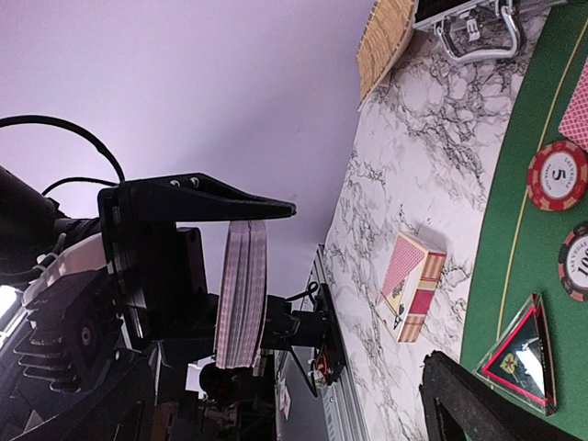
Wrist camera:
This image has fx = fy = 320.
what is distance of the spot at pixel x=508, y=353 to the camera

0.146 m

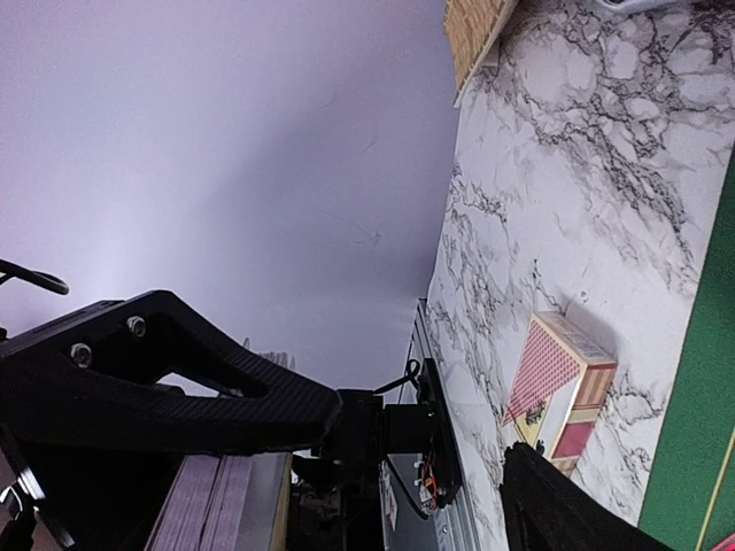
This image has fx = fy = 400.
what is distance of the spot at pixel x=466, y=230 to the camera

0.411 m

